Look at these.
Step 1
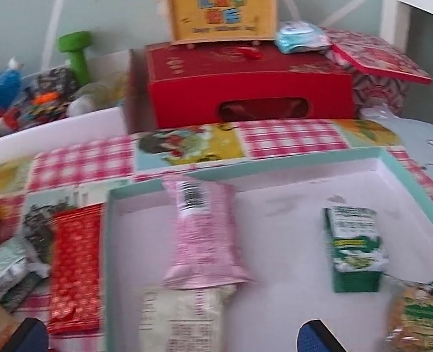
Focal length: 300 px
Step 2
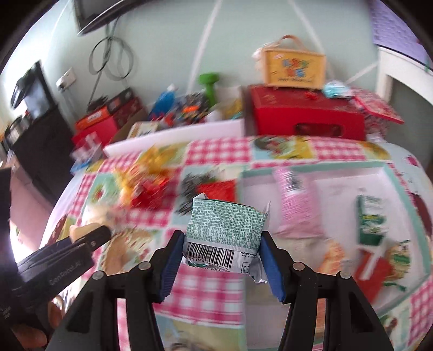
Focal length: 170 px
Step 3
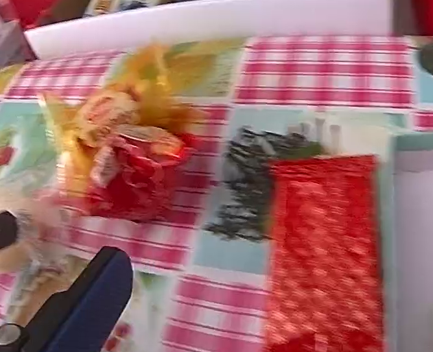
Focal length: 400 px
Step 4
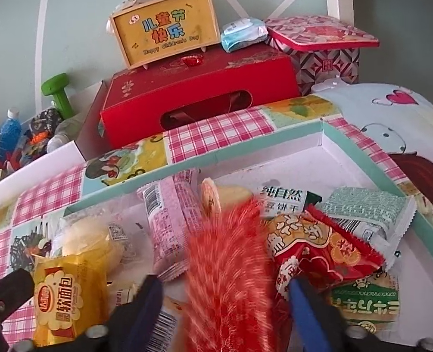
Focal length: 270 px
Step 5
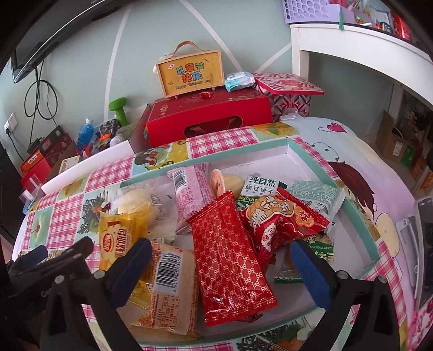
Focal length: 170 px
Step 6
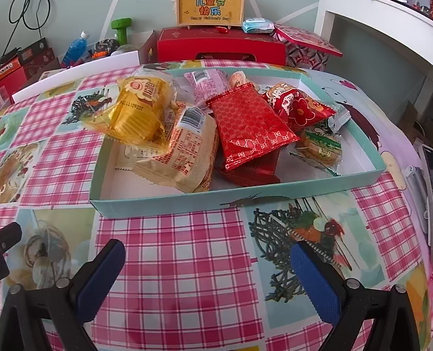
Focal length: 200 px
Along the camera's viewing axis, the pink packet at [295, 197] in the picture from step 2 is 7.2 inches out.
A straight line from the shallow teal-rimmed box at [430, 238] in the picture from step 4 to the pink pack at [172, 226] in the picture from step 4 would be 7.7 inches long.
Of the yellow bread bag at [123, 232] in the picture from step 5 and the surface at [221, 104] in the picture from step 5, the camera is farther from the surface at [221, 104] in the picture from step 5.
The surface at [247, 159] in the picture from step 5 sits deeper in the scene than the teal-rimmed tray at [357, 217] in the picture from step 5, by 4.8 inches.
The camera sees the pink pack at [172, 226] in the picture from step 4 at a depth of 7.6 inches.
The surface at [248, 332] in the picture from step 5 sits 4.5 inches from the camera.
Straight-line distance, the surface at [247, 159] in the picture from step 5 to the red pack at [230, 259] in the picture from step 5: 7.0 inches.
